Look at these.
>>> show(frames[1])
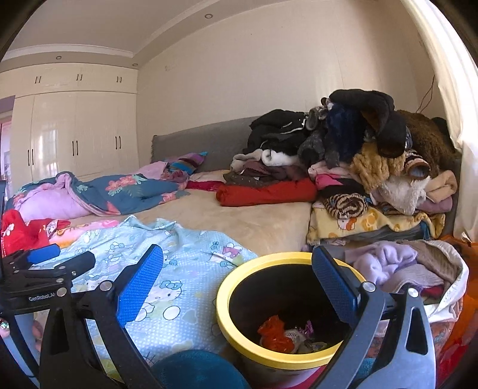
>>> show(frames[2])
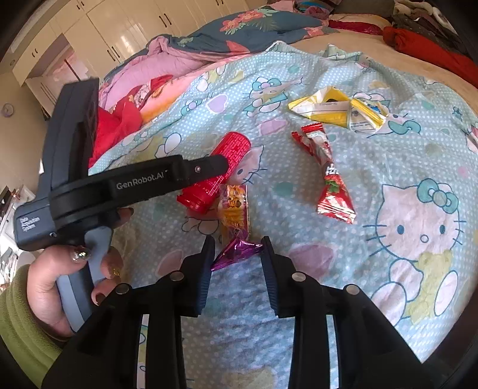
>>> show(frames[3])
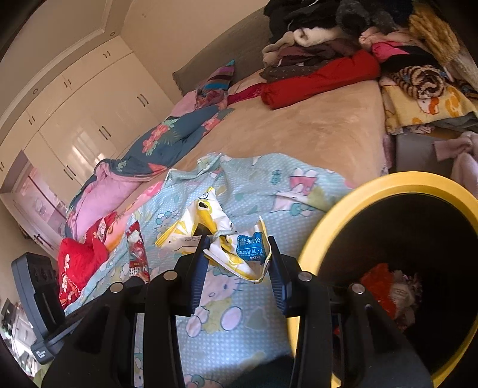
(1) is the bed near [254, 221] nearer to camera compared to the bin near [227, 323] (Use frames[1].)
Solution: No.
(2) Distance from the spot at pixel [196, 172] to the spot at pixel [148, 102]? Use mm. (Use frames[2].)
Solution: 425
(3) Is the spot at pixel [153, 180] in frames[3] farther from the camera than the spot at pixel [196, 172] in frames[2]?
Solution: Yes.
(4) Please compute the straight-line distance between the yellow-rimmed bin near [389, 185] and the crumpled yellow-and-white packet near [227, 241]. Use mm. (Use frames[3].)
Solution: 207
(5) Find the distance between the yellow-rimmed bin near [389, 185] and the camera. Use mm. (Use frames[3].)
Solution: 171
